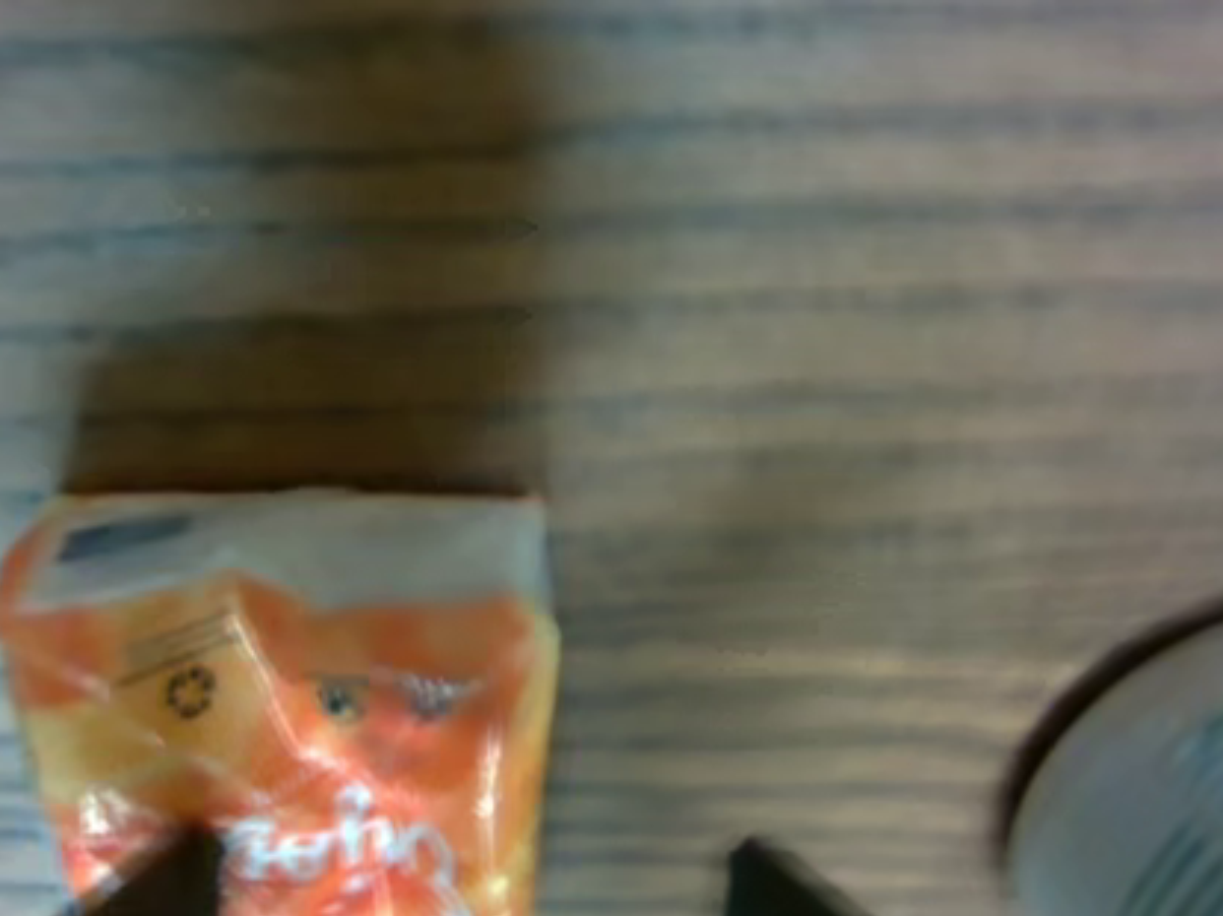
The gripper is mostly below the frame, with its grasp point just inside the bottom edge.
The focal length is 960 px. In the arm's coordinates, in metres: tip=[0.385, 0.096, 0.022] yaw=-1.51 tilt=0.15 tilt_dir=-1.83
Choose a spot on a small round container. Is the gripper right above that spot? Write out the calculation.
Small round container: at (1218, 787)
Going straight down, the gripper lands at: (477, 879)
Offset right in the picture ≈ 0.086 m
Offset up in the picture ≈ -0.001 m
Picture right, in the arm's axes = (cos(yaw), sin(yaw)) = (cos(-1.51), sin(-1.51)) = (0.061, -0.998)
Picture up, in the arm's axes = (-sin(yaw), cos(yaw)) = (0.998, 0.061)
Move = offset right · picture right + offset up · picture up = 0.086 · (0.061, -0.998) + (-0.001) · (0.998, 0.061) = (0.004, -0.086) m
Target = tip + move = (0.385, 0.096) + (0.004, -0.086) = (0.389, 0.010) m
Length of the move = √(0.004² + (-0.086)²) = 0.086 m
Lined up (within 0.02 m)? 0.086 ≥ 0.02, so no
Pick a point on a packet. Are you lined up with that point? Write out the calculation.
Packet: at (282, 651)
Going straight down, the gripper lands at: (477, 879)
Offset right in the picture ≈ -0.017 m
Offset up in the picture ≈ 0.026 m
Picture right, in the arm's axes = (cos(yaw), sin(yaw)) = (cos(-1.51), sin(-1.51)) = (0.061, -0.998)
Picture up, in the arm's axes = (-sin(yaw), cos(yaw)) = (0.998, 0.061)
Move = offset right · picture right + offset up · picture up = -0.017 · (0.061, -0.998) + 0.026 · (0.998, 0.061) = (0.025, 0.019) m
Target = tip + move = (0.385, 0.096) + (0.025, 0.019) = (0.410, 0.115) m
Length of the move = √(0.025² + 0.019²) = 0.031 m
Lined up (within 0.02 m)? 0.031 ≥ 0.02, so no
